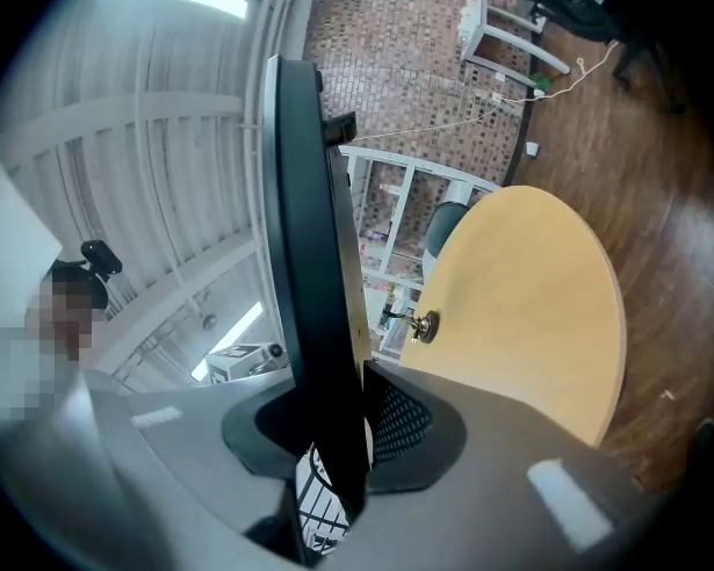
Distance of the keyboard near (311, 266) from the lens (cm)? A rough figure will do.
7 centimetres.
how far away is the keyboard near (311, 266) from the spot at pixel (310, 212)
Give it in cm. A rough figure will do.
roughly 2 centimetres
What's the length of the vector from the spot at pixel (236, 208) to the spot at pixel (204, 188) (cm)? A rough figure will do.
My estimate is 53 centimetres.
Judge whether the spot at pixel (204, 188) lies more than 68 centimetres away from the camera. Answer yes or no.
yes
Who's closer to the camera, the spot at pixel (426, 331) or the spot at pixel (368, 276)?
Should be the spot at pixel (426, 331).
